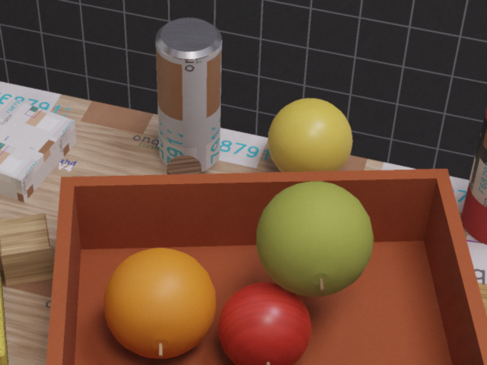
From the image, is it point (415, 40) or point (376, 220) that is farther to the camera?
point (415, 40)

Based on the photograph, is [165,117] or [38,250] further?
[165,117]

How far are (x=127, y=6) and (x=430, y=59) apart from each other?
36.5 cm

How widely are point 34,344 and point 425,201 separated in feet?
1.057

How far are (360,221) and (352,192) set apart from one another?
0.102 m

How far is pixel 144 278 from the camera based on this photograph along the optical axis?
2.603 feet

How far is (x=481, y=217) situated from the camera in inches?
36.26

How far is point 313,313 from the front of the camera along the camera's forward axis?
875mm

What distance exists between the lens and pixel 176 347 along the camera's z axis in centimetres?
80.6

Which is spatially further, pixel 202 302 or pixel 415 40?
pixel 415 40

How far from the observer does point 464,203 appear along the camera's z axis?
0.946 m

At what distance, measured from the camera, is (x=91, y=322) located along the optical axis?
34.01 inches

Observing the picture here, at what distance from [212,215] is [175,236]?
37 mm

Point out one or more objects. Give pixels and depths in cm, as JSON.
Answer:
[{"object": "box", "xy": [30, 147], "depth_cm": 96.7}, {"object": "ball", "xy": [310, 137], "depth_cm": 93.3}]

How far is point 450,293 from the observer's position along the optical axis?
0.847 meters

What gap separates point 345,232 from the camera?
2.546 feet

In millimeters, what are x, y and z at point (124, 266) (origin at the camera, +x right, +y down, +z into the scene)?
(-85, 60, 810)

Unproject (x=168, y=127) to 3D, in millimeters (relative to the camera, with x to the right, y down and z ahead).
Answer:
(-63, -46, 953)
